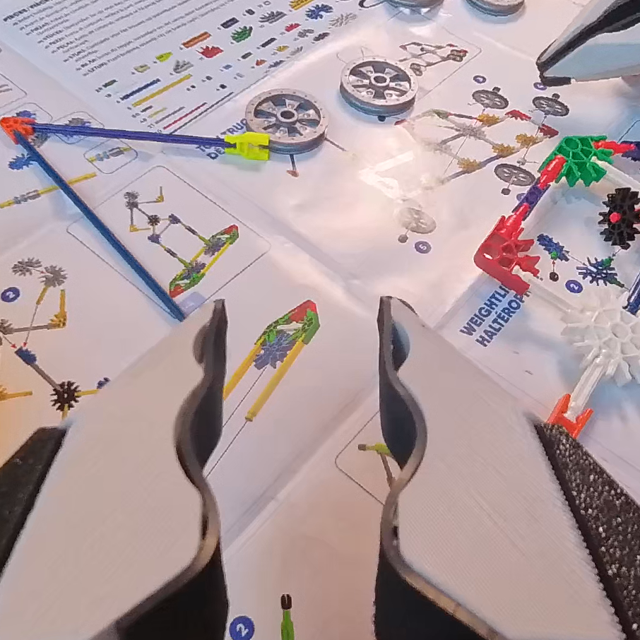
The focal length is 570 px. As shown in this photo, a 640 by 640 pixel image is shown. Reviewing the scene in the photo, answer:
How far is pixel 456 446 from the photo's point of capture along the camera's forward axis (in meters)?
0.089

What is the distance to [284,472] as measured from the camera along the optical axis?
0.583 feet

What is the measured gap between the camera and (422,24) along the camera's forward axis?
1.089ft

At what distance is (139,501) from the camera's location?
7.8 cm

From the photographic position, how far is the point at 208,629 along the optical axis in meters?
0.073

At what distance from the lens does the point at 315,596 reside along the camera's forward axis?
157 millimetres

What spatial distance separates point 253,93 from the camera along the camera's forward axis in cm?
28.8

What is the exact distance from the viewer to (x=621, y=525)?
0.248ft
